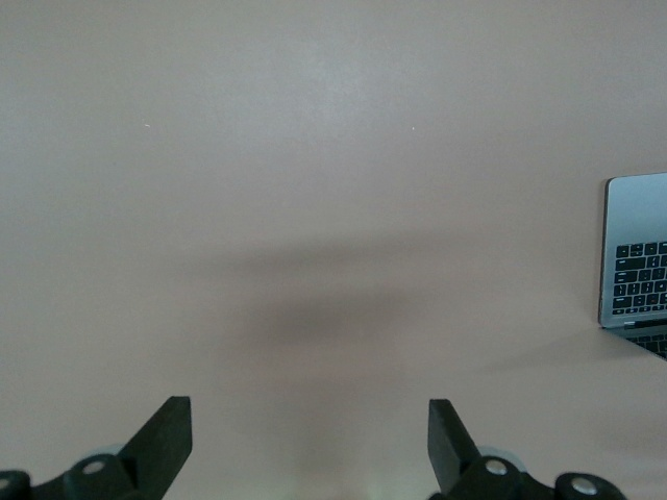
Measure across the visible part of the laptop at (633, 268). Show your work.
Real size ≈ 23.5 cm
Endpoints: (633, 176), (633, 342)
Size in pixels = 342 - 176 = 166 px
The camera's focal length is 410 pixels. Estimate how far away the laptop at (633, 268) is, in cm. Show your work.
Distance from the camera = focal length * real size / size in pixels = 410 * 23.5 / 166 = 58.0 cm
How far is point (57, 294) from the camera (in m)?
0.537
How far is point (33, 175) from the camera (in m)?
0.501
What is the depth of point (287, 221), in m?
0.523
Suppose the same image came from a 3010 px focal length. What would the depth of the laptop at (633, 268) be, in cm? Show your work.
Distance from the camera = focal length * real size / size in pixels = 3010 * 23.5 / 166 = 426.1 cm
